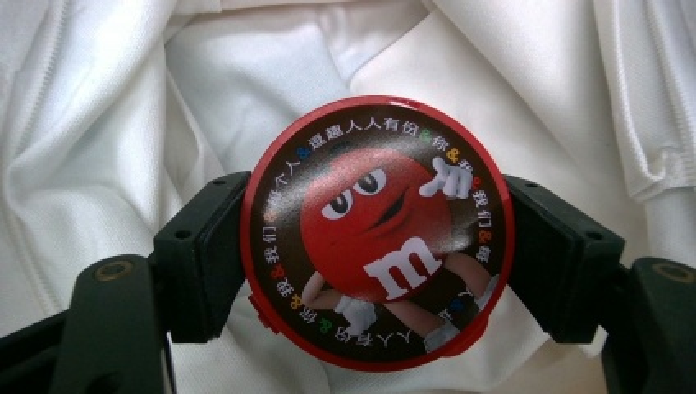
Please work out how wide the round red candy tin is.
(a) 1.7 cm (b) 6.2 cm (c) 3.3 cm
(b)
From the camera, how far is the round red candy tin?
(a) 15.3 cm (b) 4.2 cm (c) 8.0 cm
(c)
